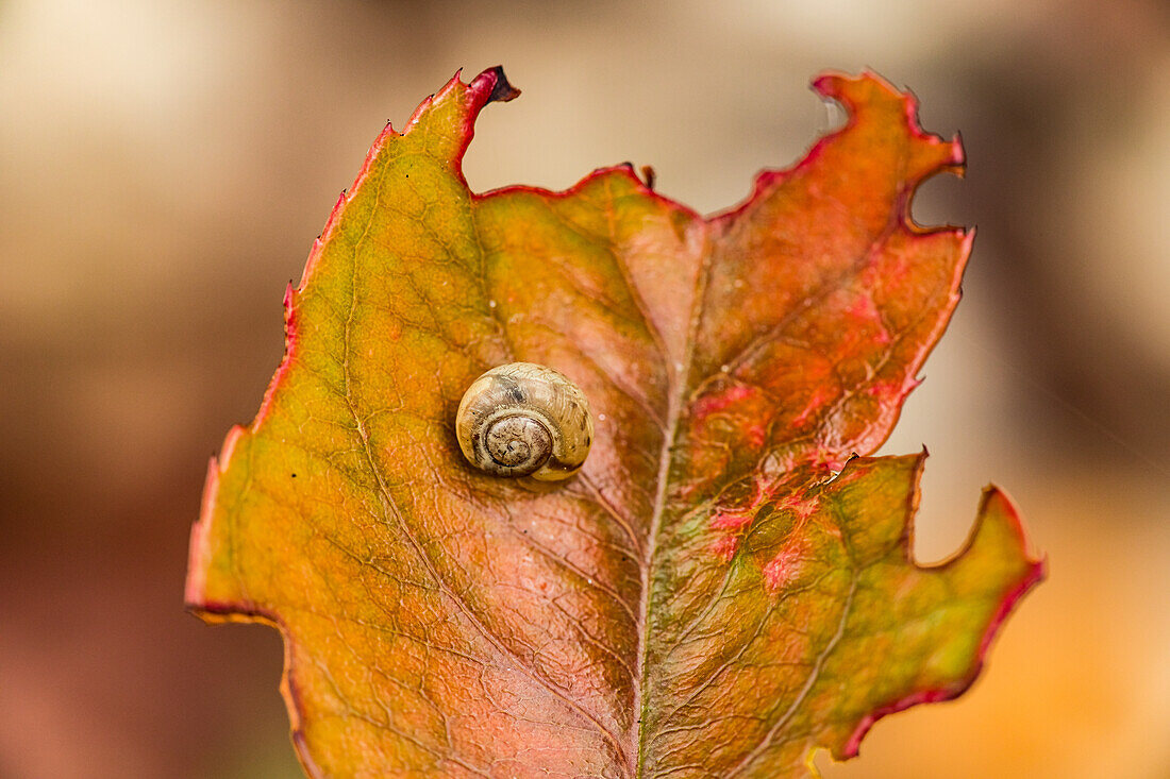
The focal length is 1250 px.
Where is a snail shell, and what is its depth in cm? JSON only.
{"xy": [524, 422], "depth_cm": 8.4}
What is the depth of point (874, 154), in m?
0.099
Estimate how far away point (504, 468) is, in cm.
9.1
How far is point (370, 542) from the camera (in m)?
0.084
